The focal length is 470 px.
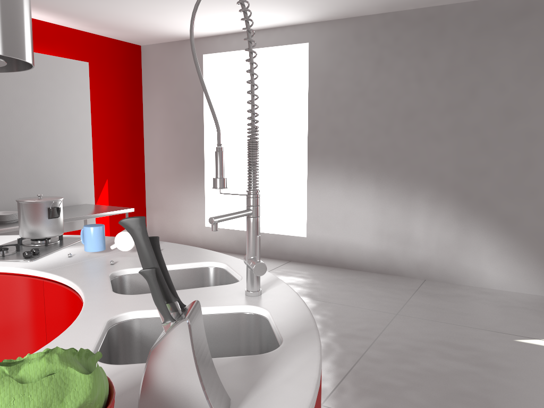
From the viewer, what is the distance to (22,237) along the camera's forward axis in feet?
6.65

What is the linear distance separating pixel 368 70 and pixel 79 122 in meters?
3.08

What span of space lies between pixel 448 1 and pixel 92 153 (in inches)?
154

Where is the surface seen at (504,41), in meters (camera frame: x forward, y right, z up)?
(4.11, 2.03, 1.42)

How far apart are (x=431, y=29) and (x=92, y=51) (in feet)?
12.3

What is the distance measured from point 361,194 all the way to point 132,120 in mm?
3139

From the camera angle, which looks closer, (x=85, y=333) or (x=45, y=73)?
(x=85, y=333)

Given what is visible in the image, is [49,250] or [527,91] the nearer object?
[49,250]

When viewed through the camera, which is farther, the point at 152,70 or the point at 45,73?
the point at 152,70

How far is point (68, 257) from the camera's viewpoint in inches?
72.6

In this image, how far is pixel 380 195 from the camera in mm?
4800

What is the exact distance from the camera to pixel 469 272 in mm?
4458

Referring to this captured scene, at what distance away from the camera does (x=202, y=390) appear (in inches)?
28.5

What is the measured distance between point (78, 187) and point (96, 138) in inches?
31.7

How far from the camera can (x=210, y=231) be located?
591 centimetres

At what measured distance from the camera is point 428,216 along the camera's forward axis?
459 cm

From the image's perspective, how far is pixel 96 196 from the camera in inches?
223

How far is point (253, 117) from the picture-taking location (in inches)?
52.5

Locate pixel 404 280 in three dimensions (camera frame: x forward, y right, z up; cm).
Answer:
(465, 131, -75)

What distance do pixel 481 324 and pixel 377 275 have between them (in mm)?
1413

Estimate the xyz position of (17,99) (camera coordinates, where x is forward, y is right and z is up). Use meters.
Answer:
(4.42, -2.39, 0.98)

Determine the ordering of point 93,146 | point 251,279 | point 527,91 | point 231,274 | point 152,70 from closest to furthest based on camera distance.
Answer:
point 251,279 < point 231,274 < point 527,91 < point 93,146 < point 152,70

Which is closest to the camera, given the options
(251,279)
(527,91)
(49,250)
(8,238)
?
(251,279)
